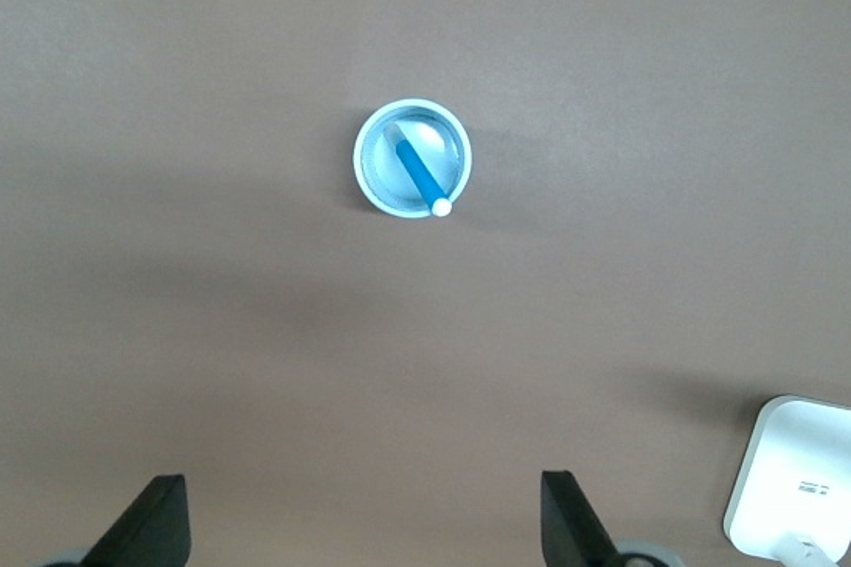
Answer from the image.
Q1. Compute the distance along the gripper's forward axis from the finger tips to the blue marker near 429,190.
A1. Approximately 0.303 meters

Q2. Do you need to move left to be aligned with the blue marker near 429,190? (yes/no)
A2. No

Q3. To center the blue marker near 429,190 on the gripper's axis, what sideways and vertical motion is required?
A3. 0.032 meters right and 0.083 meters up

